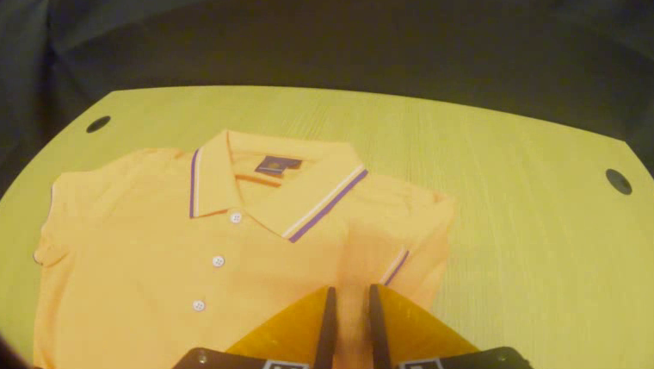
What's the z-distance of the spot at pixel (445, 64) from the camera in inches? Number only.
12.3
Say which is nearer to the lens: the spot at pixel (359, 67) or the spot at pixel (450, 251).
spot at pixel (450, 251)
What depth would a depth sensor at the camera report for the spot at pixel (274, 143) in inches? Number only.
11.3
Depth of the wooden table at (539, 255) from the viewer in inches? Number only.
7.0
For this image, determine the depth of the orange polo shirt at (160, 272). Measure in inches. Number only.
7.1
